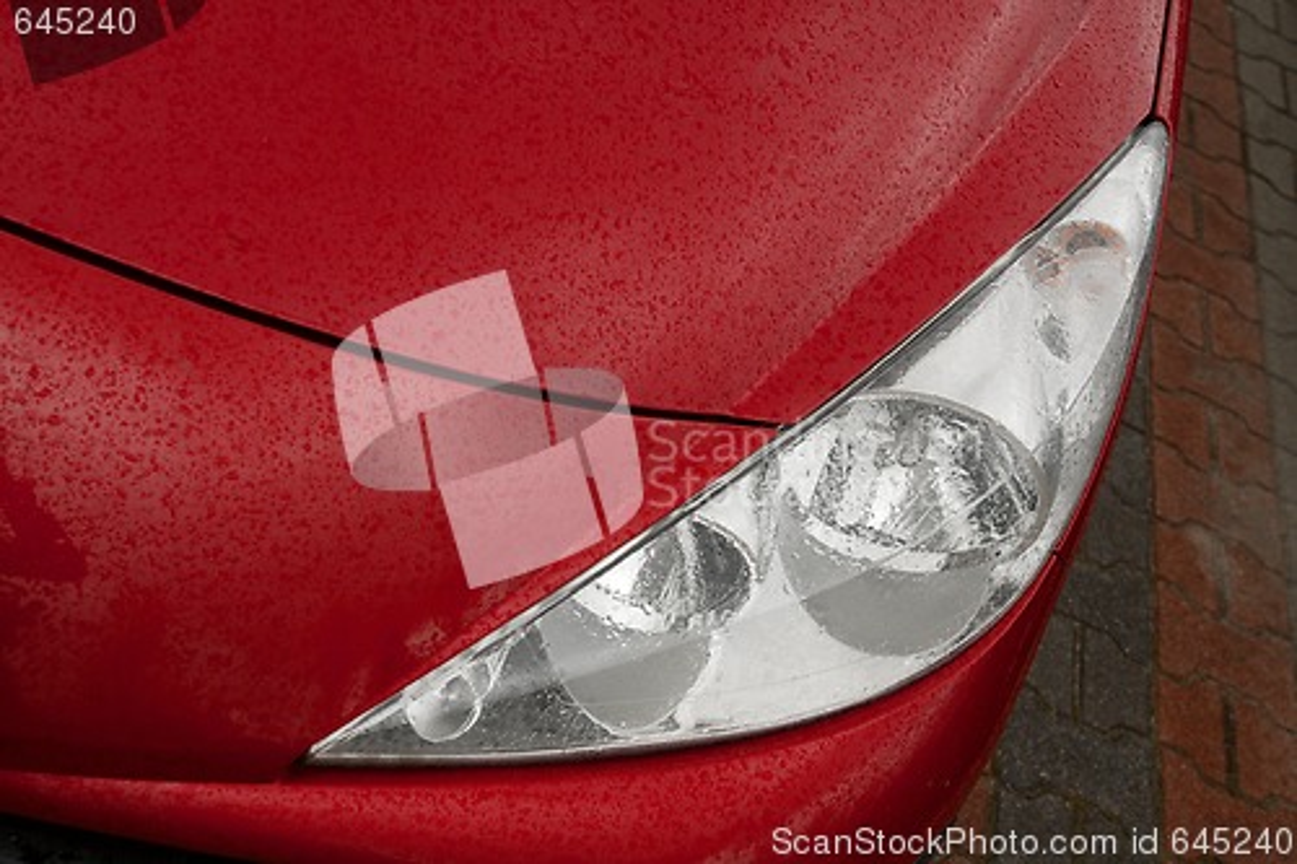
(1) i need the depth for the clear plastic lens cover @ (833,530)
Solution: 136.3 cm
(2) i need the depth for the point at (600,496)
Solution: 128.2 cm
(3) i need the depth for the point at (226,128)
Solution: 129.4 cm
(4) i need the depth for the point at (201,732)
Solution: 126.9 cm
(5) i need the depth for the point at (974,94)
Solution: 142.9 cm
